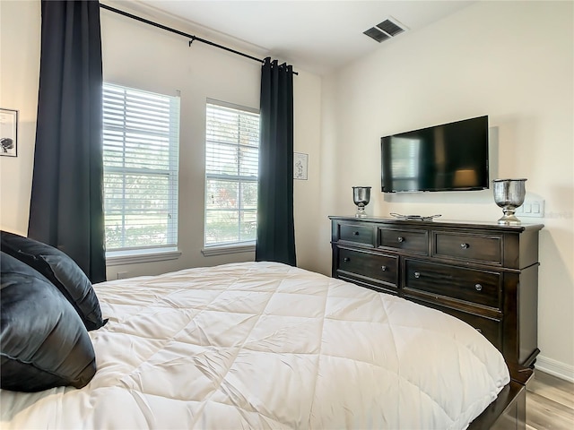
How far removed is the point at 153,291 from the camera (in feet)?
5.09

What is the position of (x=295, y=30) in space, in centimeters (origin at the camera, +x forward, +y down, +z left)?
(290, -182, -8)

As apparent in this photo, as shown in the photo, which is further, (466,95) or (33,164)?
(466,95)

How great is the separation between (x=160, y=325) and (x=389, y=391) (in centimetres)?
84

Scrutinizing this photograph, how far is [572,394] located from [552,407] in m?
0.27

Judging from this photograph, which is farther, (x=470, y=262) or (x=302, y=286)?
(x=470, y=262)

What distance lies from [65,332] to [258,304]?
75 cm

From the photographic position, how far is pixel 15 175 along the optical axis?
2.11 m

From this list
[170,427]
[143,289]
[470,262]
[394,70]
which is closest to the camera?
[170,427]

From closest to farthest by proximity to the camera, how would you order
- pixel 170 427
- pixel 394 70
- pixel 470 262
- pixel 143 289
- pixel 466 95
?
pixel 170 427, pixel 143 289, pixel 470 262, pixel 466 95, pixel 394 70

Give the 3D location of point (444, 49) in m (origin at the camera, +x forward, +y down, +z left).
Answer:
(2.70, -1.52, -1.45)

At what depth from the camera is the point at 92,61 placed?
7.52 ft

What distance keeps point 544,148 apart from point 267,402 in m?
2.55

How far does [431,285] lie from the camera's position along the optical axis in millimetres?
2277

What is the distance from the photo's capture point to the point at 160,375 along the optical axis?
0.81 m

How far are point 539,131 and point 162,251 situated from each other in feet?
10.6

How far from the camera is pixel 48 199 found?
2.14 metres

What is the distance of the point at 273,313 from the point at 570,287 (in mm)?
2180

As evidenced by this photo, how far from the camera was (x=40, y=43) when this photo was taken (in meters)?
2.16

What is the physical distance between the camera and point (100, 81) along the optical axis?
2309 millimetres

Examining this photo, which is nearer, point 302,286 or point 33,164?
point 302,286

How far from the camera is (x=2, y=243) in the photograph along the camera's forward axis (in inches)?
39.5

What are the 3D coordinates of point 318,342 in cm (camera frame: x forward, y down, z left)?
(98, 43, -11)
